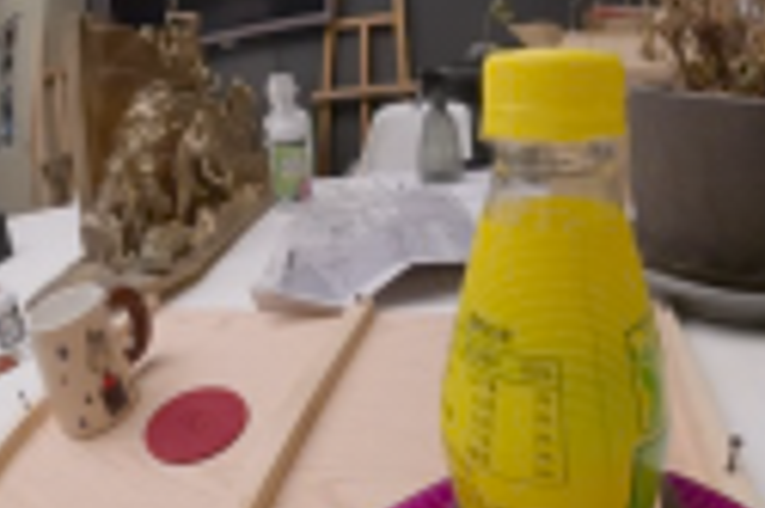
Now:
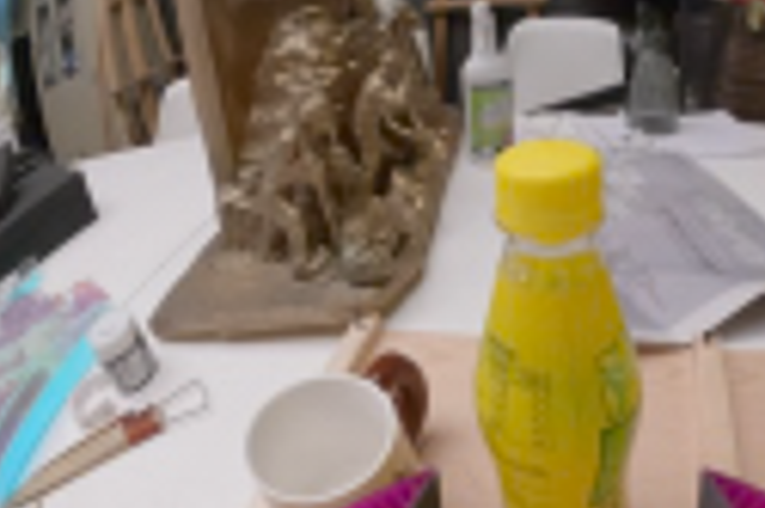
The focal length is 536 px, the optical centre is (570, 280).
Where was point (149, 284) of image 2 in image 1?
[37, 291]
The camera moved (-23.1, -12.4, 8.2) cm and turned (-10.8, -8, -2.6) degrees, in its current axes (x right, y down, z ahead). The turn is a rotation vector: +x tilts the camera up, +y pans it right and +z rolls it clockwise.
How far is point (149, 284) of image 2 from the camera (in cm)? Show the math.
Match in image 1: (37, 291)
Lens distortion: too large to triangulate
Estimated depth ≈ 50.5 cm
